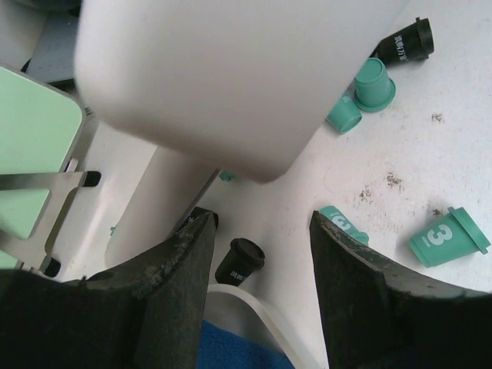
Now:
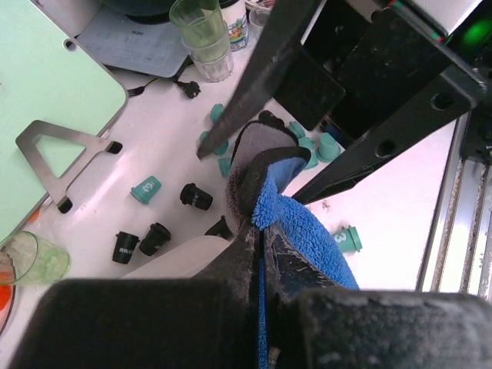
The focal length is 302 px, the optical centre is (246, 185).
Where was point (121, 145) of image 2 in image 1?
[98, 174]
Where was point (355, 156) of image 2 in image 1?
moved
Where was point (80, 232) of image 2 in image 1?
hidden
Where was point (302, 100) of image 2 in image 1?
moved
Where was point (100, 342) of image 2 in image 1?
on the gripper
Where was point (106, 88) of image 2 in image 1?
[52, 108]
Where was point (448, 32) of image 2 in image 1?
out of view
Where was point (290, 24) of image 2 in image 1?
moved
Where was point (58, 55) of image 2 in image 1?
out of view
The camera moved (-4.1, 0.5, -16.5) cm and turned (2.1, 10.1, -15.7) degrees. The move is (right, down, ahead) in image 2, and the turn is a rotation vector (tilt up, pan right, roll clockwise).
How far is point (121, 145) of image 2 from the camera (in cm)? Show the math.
In image 1: (98, 174)
Lens distortion: small
Without the rotation = (98, 174) rotated by (-2.1, -10.1, 15.7) degrees = (35, 133)
Shift in x = 35 - 121 = -86 px
Pixels from centre = 35 - 246 = -211 px
Depth = (focal length * move right - pixels from centre * move ahead) / shift = (302 * (-4.1) - (-211) * (-16.5)) / (-86) = (-1238.2 - 3481.5) / (-86) = -4719.7 / (-86) = 54.9 cm
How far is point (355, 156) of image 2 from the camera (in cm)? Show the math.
In image 1: it moved, so can't triangulate
Depth by eye ≈ 16.1 cm
